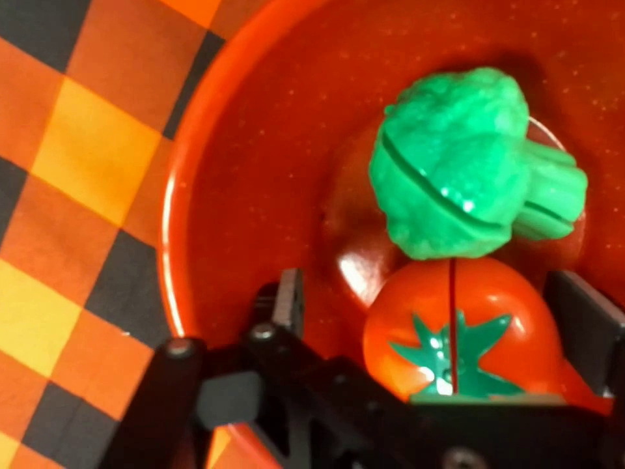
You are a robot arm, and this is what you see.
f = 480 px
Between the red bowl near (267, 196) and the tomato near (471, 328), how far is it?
8.2 cm

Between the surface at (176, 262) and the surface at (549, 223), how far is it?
11.5 cm

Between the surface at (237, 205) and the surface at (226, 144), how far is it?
2.5 cm

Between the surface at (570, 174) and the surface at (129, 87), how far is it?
15.9 cm

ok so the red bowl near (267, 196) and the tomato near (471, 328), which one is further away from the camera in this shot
the red bowl

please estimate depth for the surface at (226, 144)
14.5 cm

